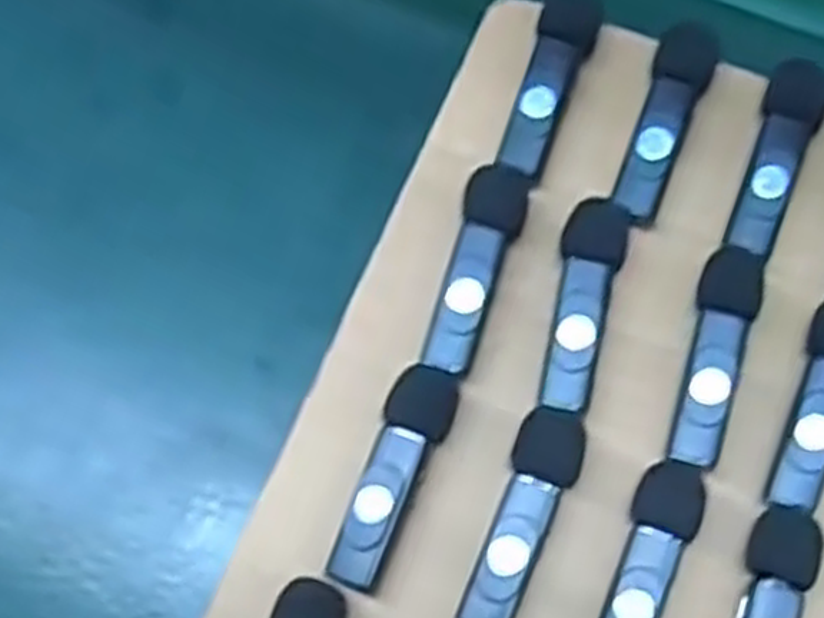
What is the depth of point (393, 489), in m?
0.291
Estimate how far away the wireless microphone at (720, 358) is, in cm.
30.8
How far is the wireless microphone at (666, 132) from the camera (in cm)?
32.6
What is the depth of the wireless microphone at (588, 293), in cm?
31.2
